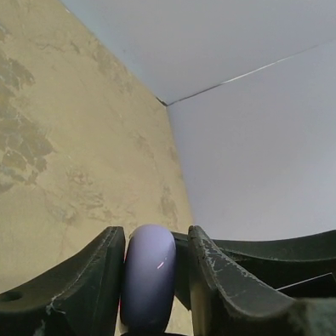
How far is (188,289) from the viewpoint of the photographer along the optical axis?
0.604 ft

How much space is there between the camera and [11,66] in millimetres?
361

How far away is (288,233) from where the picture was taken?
74.5 centimetres

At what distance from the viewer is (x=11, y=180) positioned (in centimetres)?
30.9

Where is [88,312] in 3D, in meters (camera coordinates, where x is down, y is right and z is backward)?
(0.037, -0.020, -0.083)

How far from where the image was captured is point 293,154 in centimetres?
78.3

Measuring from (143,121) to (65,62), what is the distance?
0.845 feet

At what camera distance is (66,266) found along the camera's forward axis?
3.80 inches

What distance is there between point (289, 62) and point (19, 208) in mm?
764

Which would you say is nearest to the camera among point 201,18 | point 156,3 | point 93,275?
point 93,275

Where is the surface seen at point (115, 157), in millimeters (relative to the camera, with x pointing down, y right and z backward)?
(-16, -83, -525)

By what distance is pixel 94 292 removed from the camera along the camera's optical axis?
89mm

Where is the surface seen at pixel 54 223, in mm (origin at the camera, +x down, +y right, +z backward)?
(58, -119, -344)

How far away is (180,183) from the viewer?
79.9 cm

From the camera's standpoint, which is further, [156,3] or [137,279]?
[156,3]

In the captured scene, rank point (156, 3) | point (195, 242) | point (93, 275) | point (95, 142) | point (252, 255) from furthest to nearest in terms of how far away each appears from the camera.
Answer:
point (156, 3) → point (95, 142) → point (252, 255) → point (195, 242) → point (93, 275)

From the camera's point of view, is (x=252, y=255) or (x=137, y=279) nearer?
(x=137, y=279)

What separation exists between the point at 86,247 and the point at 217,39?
700 millimetres

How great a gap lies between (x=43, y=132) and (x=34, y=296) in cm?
33.1

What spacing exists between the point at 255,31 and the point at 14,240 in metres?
0.658

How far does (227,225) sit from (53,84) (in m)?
0.534

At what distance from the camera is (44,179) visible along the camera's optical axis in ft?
1.160

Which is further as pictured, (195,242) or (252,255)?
(252,255)
